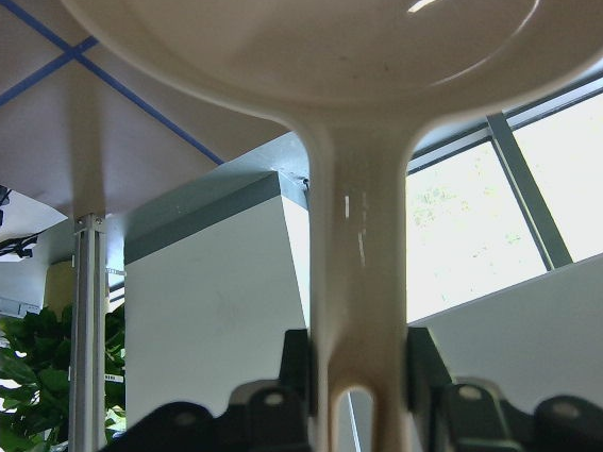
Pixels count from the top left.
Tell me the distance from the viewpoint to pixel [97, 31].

14.7cm or so.

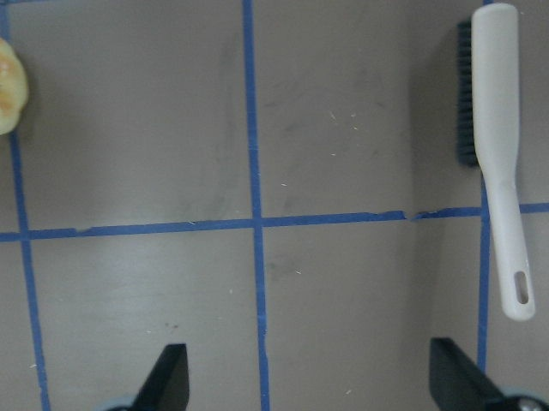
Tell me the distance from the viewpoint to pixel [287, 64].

39.3cm or so.

